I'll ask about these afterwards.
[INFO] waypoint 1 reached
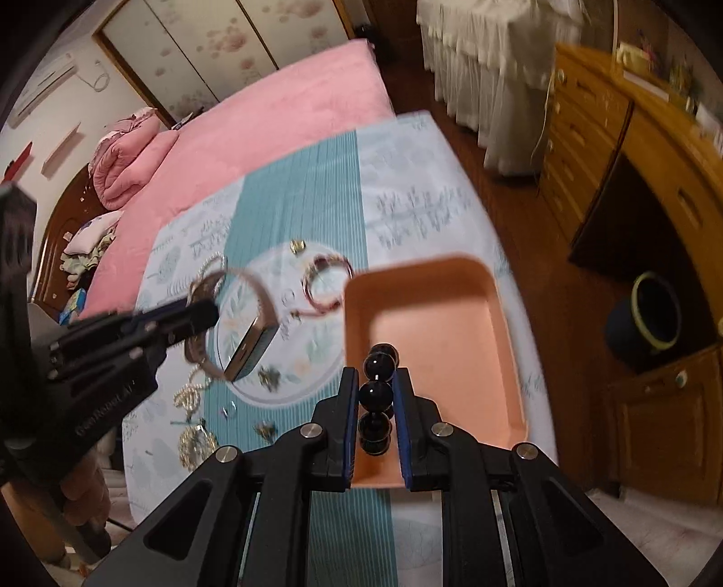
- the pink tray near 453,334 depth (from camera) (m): 0.243
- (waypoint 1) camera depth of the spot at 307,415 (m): 0.252
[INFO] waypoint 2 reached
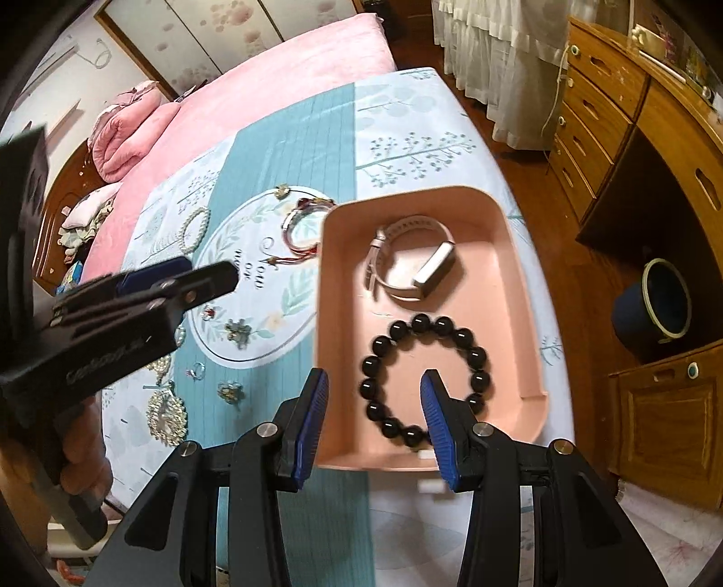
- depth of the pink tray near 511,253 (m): 0.157
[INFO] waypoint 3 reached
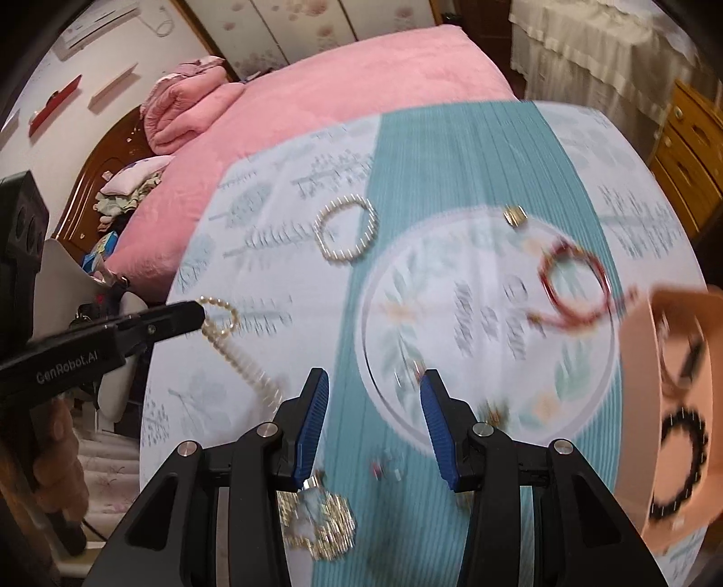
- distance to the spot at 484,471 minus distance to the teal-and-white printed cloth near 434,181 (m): -0.187
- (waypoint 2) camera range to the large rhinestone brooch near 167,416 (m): 0.238
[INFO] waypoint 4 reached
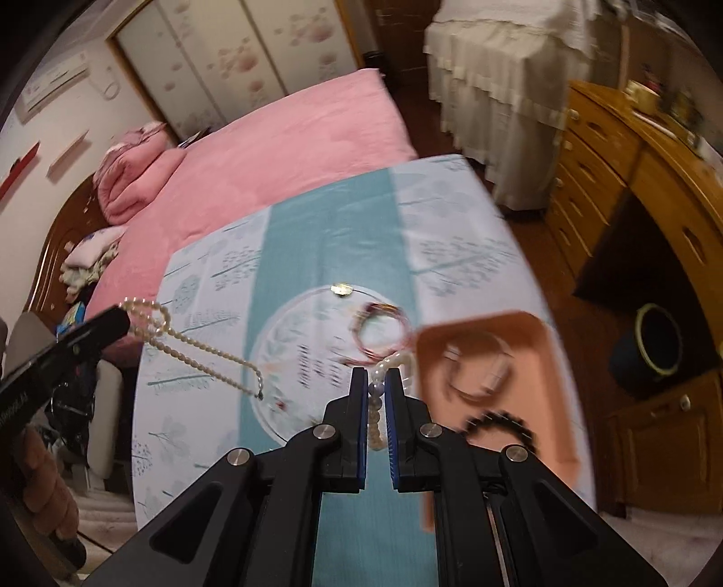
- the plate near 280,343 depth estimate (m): 0.324
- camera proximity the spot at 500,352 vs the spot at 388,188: spot at 500,352
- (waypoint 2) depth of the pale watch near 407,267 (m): 0.211
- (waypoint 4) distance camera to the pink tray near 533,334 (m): 0.233
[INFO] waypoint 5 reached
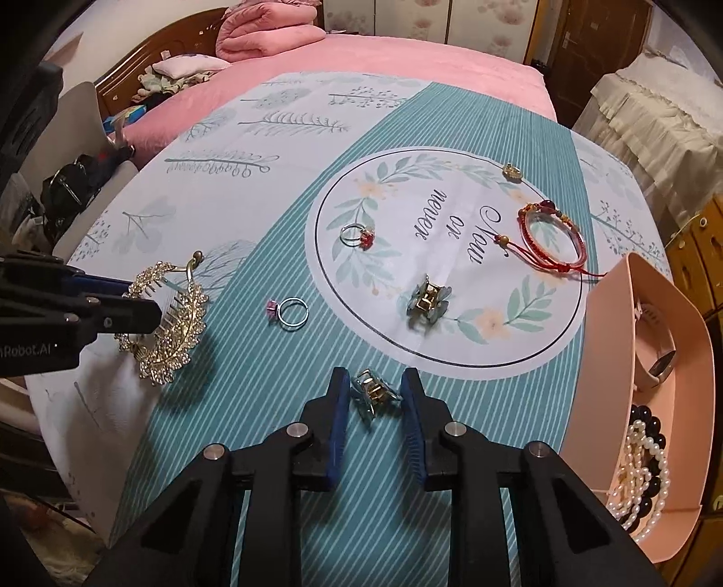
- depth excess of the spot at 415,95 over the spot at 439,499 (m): 0.182
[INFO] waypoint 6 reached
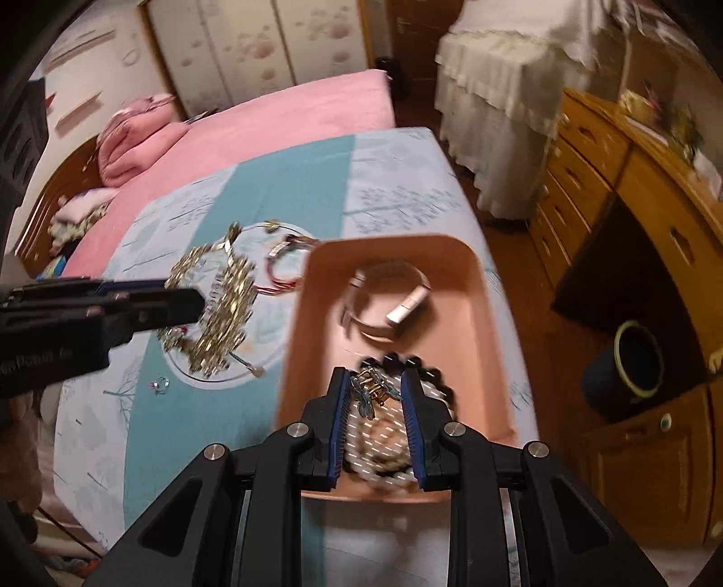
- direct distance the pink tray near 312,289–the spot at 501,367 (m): 0.141
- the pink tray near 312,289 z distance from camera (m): 0.202
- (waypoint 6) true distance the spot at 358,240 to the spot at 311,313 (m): 0.065
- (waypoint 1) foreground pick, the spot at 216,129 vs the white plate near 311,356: white plate near 311,356
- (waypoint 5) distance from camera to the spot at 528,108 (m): 0.571
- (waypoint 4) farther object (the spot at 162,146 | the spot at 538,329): spot at 162,146
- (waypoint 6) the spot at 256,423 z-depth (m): 0.185
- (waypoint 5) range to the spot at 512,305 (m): 0.147
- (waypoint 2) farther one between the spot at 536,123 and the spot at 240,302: spot at 536,123
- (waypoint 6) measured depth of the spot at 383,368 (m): 0.181
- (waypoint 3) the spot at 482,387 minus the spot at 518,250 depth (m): -0.028
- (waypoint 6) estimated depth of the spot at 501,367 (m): 0.144
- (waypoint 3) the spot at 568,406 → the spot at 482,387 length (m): 0.064
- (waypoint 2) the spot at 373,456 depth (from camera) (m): 0.167
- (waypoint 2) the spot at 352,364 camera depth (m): 0.195
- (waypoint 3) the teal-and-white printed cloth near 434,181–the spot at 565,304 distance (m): 0.168
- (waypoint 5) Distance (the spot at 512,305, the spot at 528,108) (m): 0.837
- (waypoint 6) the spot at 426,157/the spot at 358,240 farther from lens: spot at 426,157
